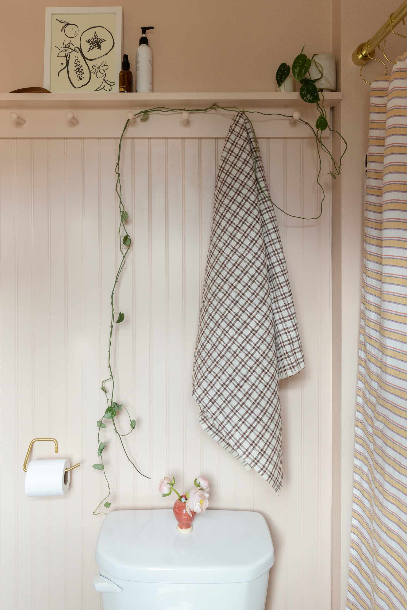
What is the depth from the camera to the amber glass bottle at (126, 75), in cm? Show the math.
Edge pixels: (125, 54), (125, 92)
Actual size parallel to the image plane ≈ 10.0 cm
Size in pixels = 92 − 54 = 38 px
Focal length ≈ 410 px
Distance from the camera = focal length × actual size / size in pixels = 410 × 10.0 / 38 = 107.9 cm
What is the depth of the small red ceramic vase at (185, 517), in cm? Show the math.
Edge pixels: (181, 495), (189, 533)
Actual size parallel to the image plane ≈ 9.7 cm
Size in pixels = √((189 − 181)² + (533 − 495)²) = 39 px
Distance from the camera = focal length × actual size / size in pixels = 410 × 9.7 / 39 = 102.0 cm
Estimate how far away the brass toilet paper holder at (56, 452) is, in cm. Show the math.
Edge pixels: (23, 463), (80, 463)
Actual size parallel to the image plane ≈ 15.5 cm
Size in pixels = 80 − 23 = 57 px
Distance from the camera = focal length × actual size / size in pixels = 410 × 15.5 / 57 = 111.5 cm
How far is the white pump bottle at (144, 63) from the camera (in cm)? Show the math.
Edge pixels: (145, 26), (143, 92)
Actual size parallel to the image plane ≈ 17.3 cm
Size in pixels = √((145 − 143)² + (92 − 26)²) = 66 px
Distance from the camera = focal length × actual size / size in pixels = 410 × 17.3 / 66 = 107.5 cm
